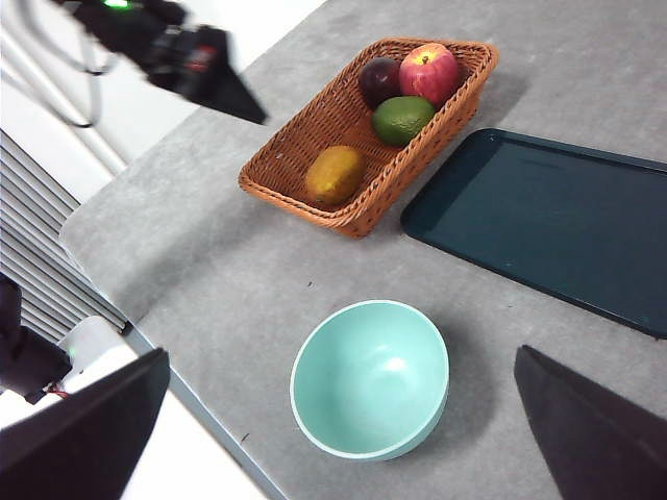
farther from viewpoint the spot at pixel x=306, y=21 vs the desk at x=210, y=261:
The spot at pixel x=306, y=21.
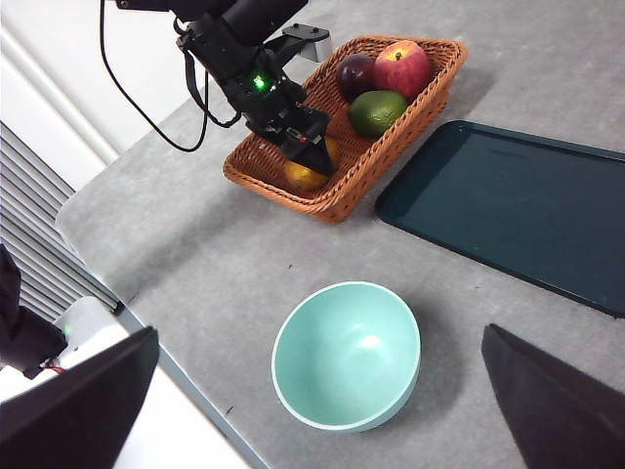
farther from viewpoint the red fruit at x=403, y=68 vs the mint bowl at x=346, y=357:
The red fruit.
